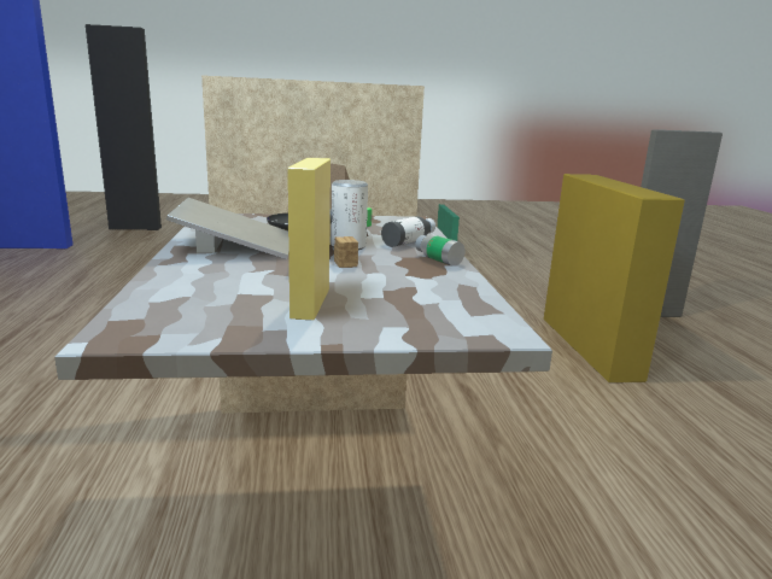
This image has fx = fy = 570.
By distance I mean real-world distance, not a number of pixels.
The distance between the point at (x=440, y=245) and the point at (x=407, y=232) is 12 cm.
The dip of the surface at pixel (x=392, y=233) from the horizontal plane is 89°.
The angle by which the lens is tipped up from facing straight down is 71°.
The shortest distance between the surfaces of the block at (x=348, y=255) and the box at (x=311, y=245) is 11 cm.
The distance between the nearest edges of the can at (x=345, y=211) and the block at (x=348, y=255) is 7 cm.
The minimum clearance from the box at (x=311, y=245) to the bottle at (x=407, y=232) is 28 cm.
